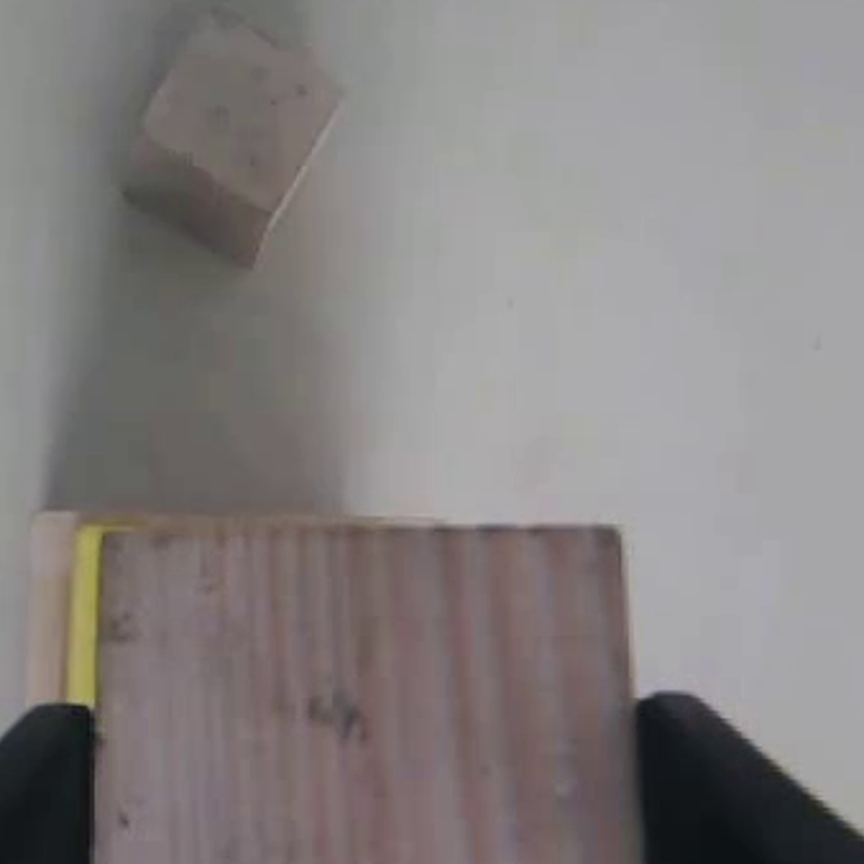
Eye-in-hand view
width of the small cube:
39 mm
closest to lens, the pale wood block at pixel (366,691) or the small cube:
The pale wood block
